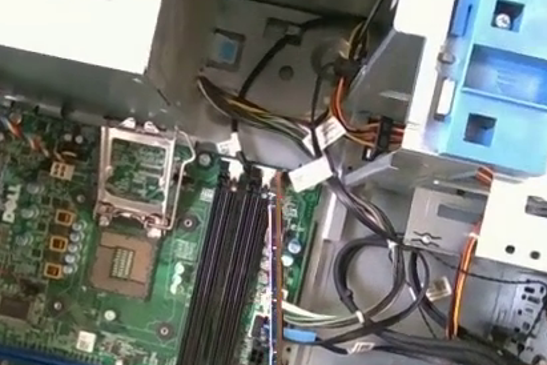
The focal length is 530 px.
Input: Ignore everything else; how wide is the chip socket seen at [125, 259]?
(a) 77 millimeters (b) 41 millimeters
Output: (b)
Input: Compute the depth of the green motherboard seen at [60, 281] in camera coordinates.
(a) 167 millimeters (b) 77 millimeters (c) 360 millimeters (d) 36 millimeters
Output: (c)
Input: From the camera, how far is the chip socket seen at [125, 259]?
(a) 188 millimeters (b) 357 millimeters (c) 99 millimeters (d) 52 millimeters
Output: (b)
